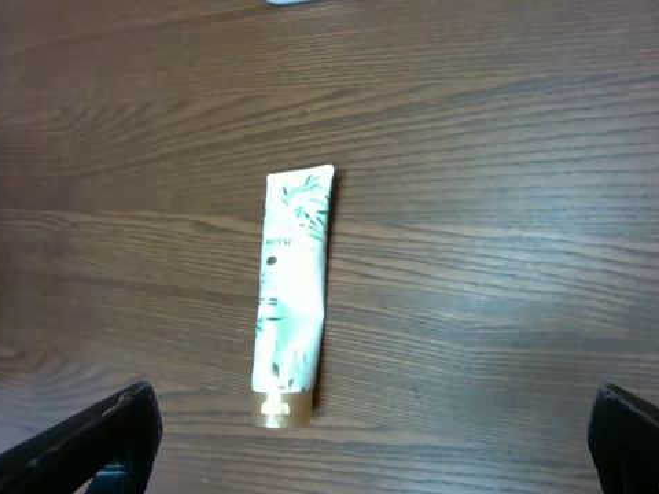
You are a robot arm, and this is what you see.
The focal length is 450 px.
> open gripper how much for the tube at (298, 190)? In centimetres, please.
Approx. 5.3 centimetres.
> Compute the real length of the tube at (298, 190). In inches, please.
Approx. 8.2 inches.
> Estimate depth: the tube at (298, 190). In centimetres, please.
Approx. 37.7 centimetres.
